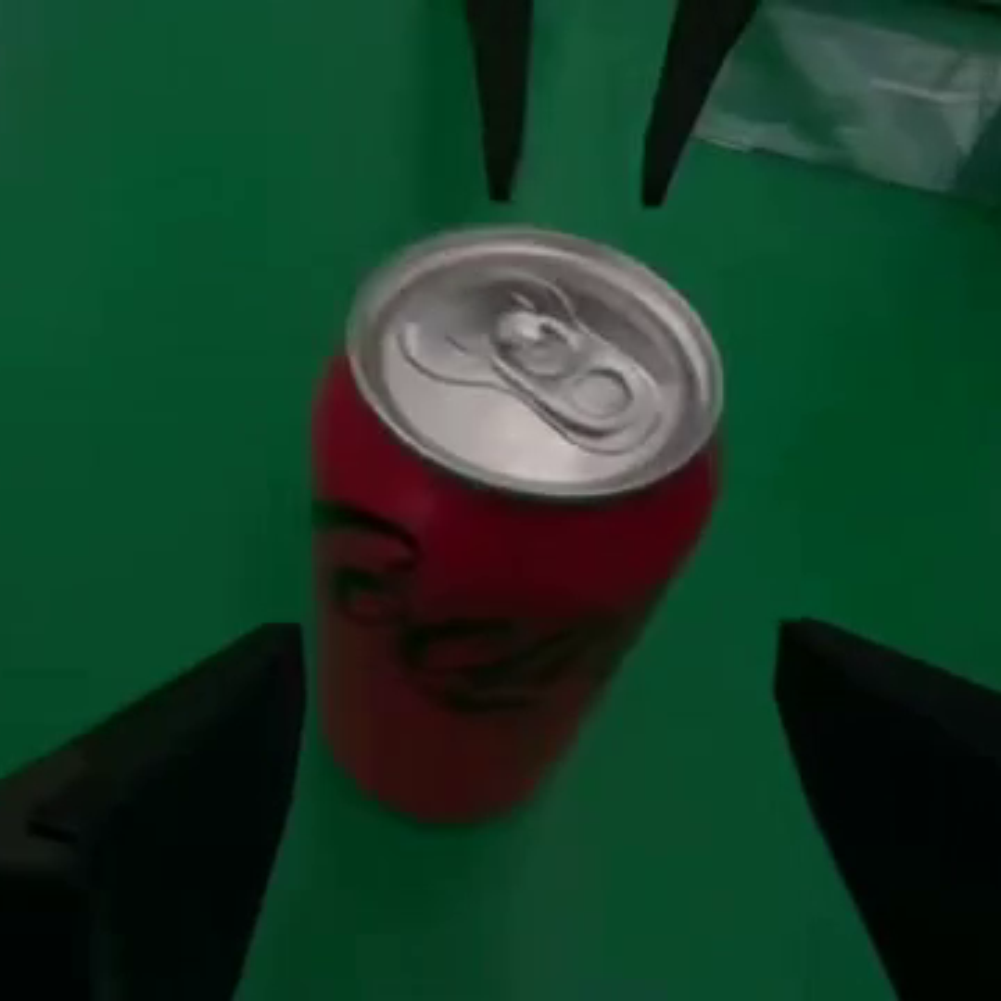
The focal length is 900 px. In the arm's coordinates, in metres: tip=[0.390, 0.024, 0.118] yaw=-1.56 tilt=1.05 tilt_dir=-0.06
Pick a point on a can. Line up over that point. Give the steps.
Can: pixel (501, 557)
Spot straight below the gripper: (427, 931)
Offset right in the picture ≈ -0.004 m
Offset up in the picture ≈ 0.017 m
Picture right, in the arm's axes = (cos(yaw), sin(yaw)) = (cos(-1.56), sin(-1.56)) = (0.011, -1.000)
Picture up, in the arm's axes = (-sin(yaw), cos(yaw)) = (1.000, 0.011)
Move = offset right × picture right + offset up × picture up = -0.004 × (0.011, -1.000) + 0.017 × (1.000, 0.011) = (0.017, 0.004) m
New position = tip + move = (0.390, 0.024) + (0.017, 0.004) = (0.407, 0.028) m
Length of the move = √(0.017² + 0.004²) = 0.017 m
Lined up to begin with (within 0.02 m)? 0.017 < 0.02, so yes
